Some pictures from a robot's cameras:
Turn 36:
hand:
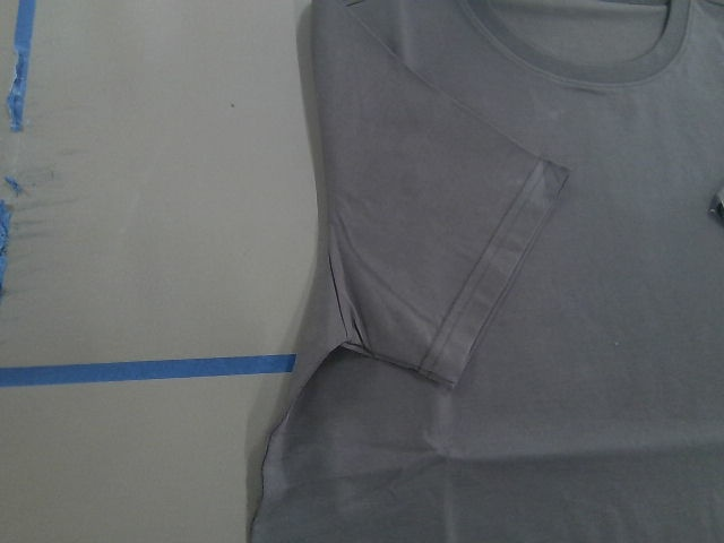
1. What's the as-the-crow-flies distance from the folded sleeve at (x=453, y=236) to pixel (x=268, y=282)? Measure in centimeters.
Roughly 12.0 cm.
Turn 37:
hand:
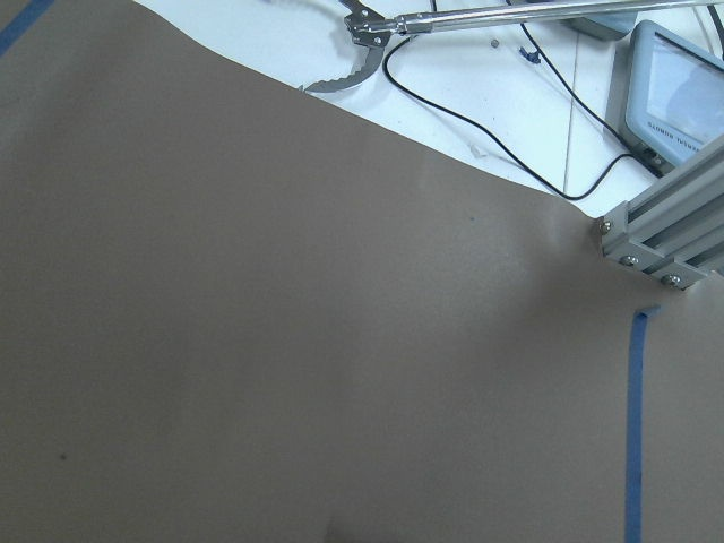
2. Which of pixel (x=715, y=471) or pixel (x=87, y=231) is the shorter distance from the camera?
Pixel (x=87, y=231).
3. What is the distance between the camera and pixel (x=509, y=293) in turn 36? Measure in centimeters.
Roughly 33.3 cm.
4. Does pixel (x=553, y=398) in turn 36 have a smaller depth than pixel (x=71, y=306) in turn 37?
No.
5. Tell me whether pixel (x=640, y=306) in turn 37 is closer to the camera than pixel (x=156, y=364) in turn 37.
No.
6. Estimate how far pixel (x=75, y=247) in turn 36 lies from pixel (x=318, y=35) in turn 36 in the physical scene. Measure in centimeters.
Roughly 21.0 cm.
